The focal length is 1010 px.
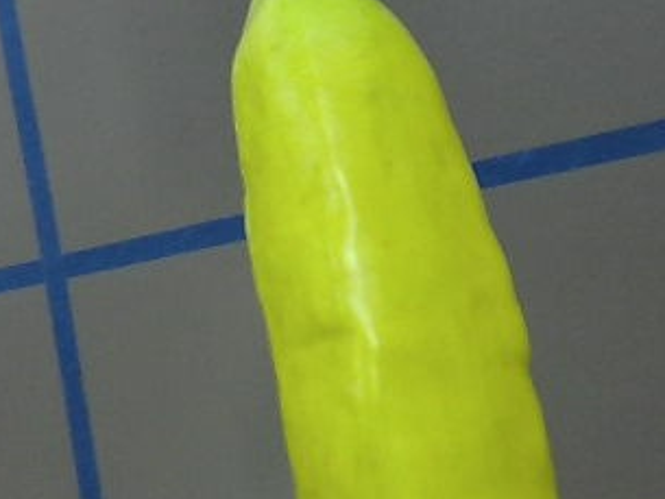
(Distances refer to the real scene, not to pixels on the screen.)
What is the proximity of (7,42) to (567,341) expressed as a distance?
0.832 ft

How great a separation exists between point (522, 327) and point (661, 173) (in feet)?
0.633

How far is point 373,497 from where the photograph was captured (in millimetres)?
135

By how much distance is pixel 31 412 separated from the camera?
41.2 cm

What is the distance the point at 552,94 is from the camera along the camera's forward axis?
33.4 cm

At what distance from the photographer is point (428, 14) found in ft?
1.144

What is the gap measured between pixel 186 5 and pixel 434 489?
0.942 ft

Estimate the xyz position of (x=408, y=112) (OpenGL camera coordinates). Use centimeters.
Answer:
(1.2, 2.1, -15.4)

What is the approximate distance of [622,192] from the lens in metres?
0.327

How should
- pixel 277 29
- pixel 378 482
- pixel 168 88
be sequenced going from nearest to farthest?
pixel 378 482, pixel 277 29, pixel 168 88

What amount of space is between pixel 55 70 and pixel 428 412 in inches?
12.23

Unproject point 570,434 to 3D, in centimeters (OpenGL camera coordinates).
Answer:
(7.9, -6.1, -33.5)

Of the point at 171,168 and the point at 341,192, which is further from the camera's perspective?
the point at 171,168

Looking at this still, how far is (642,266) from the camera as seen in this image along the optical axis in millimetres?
325

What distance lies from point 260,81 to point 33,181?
27.2 centimetres

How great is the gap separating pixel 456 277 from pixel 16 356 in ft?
1.013

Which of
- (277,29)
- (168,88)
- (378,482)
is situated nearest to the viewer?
(378,482)

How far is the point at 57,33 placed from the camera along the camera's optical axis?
40.4 centimetres

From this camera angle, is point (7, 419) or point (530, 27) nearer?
point (530, 27)

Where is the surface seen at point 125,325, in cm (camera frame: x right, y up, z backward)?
(-8.0, -2.9, -39.5)

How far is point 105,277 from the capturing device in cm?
39.8

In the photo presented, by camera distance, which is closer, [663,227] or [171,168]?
[663,227]

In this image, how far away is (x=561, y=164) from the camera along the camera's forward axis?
333 millimetres
